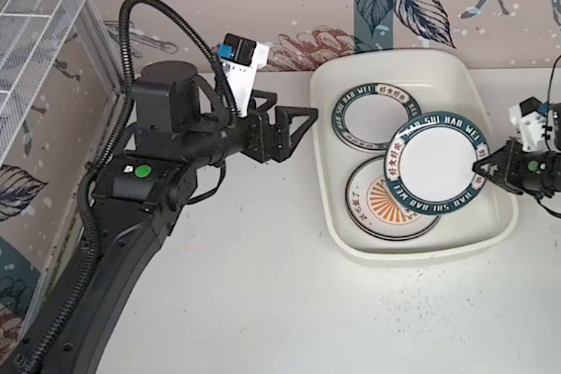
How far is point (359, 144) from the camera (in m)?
1.08
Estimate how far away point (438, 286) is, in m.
0.92
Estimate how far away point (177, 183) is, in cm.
54.3
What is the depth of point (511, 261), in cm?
94.7
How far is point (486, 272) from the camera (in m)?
0.94
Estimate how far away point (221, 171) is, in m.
0.68
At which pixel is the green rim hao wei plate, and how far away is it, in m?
(366, 114), 1.159 m
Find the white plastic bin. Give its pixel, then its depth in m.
(400, 136), 0.959 m
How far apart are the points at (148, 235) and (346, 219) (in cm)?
51.2
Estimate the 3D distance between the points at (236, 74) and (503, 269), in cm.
58.0
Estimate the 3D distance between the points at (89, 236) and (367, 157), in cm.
63.4
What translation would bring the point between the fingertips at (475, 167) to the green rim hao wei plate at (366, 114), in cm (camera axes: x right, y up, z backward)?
-17.1, 9.1, -25.8
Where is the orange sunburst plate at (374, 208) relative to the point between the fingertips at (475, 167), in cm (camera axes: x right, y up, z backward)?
-16.1, -8.2, -9.6
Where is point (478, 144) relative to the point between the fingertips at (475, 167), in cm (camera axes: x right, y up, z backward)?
0.7, 3.7, -0.9
